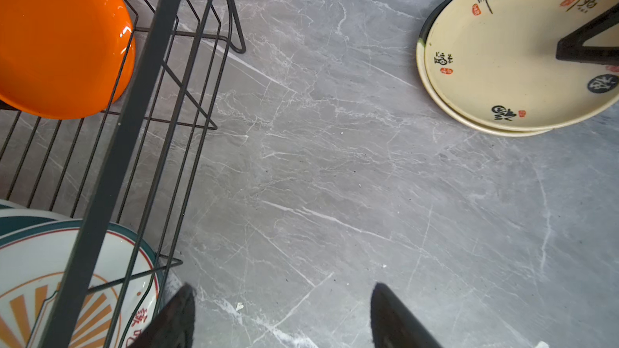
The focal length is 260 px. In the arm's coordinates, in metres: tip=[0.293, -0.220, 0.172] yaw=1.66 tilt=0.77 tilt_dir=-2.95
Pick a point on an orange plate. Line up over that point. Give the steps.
Orange plate: pixel (35, 19)
Spot straight below the gripper: (297, 261)
Offset right in the picture ≈ -0.220 m
Offset up in the picture ≈ 0.191 m
Picture right, in the arm's axes = (cos(yaw), sin(yaw)) = (cos(1.66), sin(1.66)) = (-0.089, 0.996)
Picture up, in the arm's axes = (-sin(yaw), cos(yaw)) = (-0.996, -0.089)
Move = offset right × picture right + offset up × picture up = -0.220 × (-0.089, 0.996) + 0.191 × (-0.996, -0.089) = (-0.171, -0.236) m
Target = tip + move = (0.293, -0.220) + (-0.171, -0.236) = (0.122, -0.456) m
Length of the move = √((-0.171)² + (-0.236)²) = 0.291 m
Already lined up (within 0.02 m)? 0.291 ≥ 0.02, so no
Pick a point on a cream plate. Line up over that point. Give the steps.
Cream plate: pixel (495, 72)
Spot straight below the gripper: (297, 261)
Offset right in the picture ≈ 0.199 m
Offset up in the picture ≈ 0.162 m
Picture right, in the arm's axes = (cos(yaw), sin(yaw)) = (cos(1.66), sin(1.66)) = (-0.089, 0.996)
Picture up, in the arm's axes = (-sin(yaw), cos(yaw)) = (-0.996, -0.089)
Move = offset right × picture right + offset up × picture up = 0.199 × (-0.089, 0.996) + 0.162 × (-0.996, -0.089) = (-0.179, 0.184) m
Target = tip + move = (0.293, -0.220) + (-0.179, 0.184) = (0.114, -0.036) m
Length of the move = √((-0.179)² + 0.184²) = 0.257 m
Already lined up (within 0.02 m)? 0.257 ≥ 0.02, so no
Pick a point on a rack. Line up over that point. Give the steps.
Rack: pixel (74, 167)
Spot straight below the gripper: (297, 261)
Offset right in the picture ≈ -0.251 m
Offset up in the picture ≈ 0.093 m
Picture right, in the arm's axes = (cos(yaw), sin(yaw)) = (cos(1.66), sin(1.66)) = (-0.089, 0.996)
Picture up, in the arm's axes = (-sin(yaw), cos(yaw)) = (-0.996, -0.089)
Move = offset right × picture right + offset up × picture up = -0.251 × (-0.089, 0.996) + 0.093 × (-0.996, -0.089) = (-0.070, -0.258) m
Target = tip + move = (0.293, -0.220) + (-0.070, -0.258) = (0.223, -0.478) m
Length of the move = √((-0.070)² + (-0.258)²) = 0.267 m
Already lined up (within 0.02 m)? 0.267 ≥ 0.02, so no
